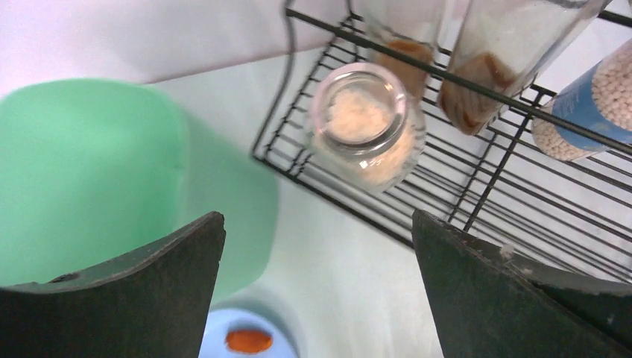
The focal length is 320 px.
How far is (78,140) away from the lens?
0.34 m

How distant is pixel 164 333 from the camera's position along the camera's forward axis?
0.09 metres

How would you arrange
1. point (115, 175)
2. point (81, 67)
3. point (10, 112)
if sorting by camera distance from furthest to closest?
point (81, 67), point (115, 175), point (10, 112)

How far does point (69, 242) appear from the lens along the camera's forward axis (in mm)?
348

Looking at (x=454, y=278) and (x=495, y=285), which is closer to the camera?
(x=495, y=285)

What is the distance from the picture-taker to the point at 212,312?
45.5cm

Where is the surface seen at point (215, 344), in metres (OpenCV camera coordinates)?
(-0.149, 0.237, 0.461)

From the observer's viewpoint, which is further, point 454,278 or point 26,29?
point 26,29

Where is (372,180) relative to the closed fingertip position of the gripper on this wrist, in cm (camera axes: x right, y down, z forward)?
(4.4, -1.7, 10.9)

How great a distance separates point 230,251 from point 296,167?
0.618 feet

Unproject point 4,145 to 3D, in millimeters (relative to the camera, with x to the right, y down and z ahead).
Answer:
(-283, -32, 286)

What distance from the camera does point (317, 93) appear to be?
22.8 cm

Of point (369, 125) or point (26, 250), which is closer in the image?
point (369, 125)

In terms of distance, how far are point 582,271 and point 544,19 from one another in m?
0.36

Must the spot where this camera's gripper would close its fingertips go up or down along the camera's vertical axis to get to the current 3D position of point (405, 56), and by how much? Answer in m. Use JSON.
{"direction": "up", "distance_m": 0.104}

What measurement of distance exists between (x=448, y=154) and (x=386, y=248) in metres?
0.15

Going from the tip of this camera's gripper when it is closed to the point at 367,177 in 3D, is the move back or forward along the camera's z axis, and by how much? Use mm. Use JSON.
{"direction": "forward", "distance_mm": 104}

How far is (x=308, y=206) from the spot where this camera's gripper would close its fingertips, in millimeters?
321

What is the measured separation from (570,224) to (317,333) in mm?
357

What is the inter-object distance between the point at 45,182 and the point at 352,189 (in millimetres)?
354

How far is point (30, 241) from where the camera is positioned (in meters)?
0.31

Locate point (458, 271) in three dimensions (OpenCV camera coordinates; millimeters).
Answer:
(44, 28, 100)

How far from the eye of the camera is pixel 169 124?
35.6 centimetres

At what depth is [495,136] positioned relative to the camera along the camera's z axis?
42.5 cm

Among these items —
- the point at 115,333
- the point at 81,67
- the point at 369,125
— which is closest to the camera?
the point at 115,333

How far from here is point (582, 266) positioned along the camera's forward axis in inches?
15.34

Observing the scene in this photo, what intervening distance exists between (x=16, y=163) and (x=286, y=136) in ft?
1.00
